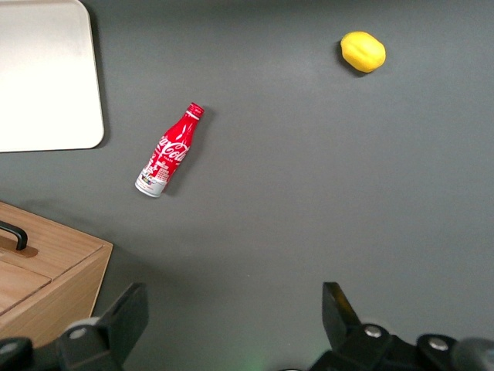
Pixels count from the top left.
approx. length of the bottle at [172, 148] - 18.4 cm
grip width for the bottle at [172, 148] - 5.0 cm
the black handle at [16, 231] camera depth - 47.4 cm
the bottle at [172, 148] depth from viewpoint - 52.5 cm
